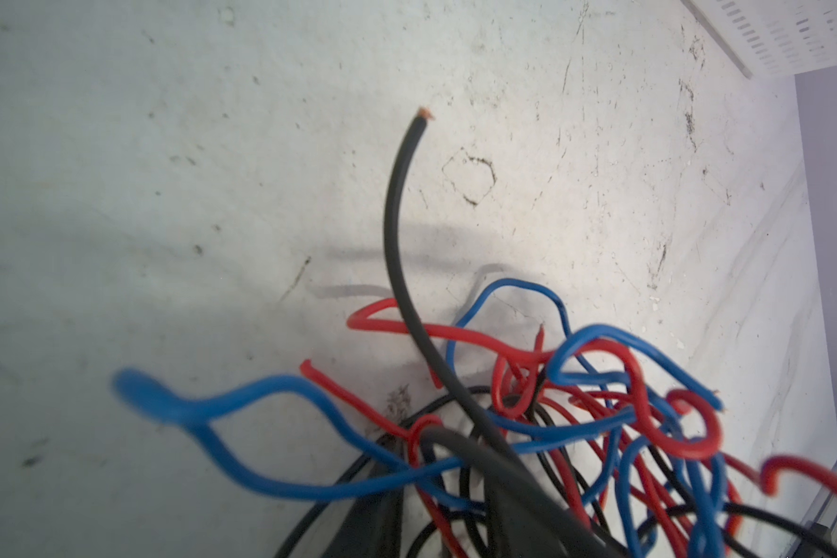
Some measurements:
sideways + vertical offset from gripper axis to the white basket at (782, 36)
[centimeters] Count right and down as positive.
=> (+27.2, -13.5)
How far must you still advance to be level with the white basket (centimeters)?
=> 24.3
